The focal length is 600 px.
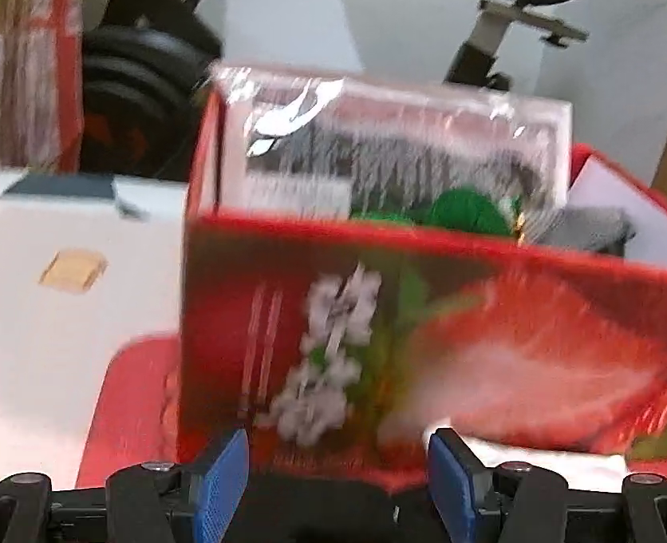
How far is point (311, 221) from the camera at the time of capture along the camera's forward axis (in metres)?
0.22

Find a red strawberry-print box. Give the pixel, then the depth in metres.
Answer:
(466, 350), 0.255 metres

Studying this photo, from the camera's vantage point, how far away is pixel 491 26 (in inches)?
37.84

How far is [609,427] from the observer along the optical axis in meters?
0.30

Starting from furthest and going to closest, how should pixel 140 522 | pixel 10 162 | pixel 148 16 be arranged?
pixel 148 16 > pixel 10 162 > pixel 140 522

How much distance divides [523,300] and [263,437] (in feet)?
0.43

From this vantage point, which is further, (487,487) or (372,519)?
(372,519)

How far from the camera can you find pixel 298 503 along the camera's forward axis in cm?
23.2

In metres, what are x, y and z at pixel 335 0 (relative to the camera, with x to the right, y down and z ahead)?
(0.004, -0.556, 1.143)

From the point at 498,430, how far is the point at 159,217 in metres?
0.34

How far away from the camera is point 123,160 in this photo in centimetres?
100.0

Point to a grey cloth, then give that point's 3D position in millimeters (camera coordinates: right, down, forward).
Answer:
(594, 231), at (182, -29, 392)

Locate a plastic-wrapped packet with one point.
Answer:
(394, 144)

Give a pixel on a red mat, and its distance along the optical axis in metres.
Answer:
[132,406], 0.301 metres

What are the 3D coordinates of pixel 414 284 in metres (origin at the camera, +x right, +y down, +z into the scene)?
(0.032, 0.005, 0.236)

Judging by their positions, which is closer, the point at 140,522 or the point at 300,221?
the point at 140,522

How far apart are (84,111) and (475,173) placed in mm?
781

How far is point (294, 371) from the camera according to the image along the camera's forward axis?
0.818 feet

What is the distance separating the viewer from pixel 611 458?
0.31m

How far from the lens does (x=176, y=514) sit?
90 millimetres

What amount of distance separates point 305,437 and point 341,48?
105.1cm
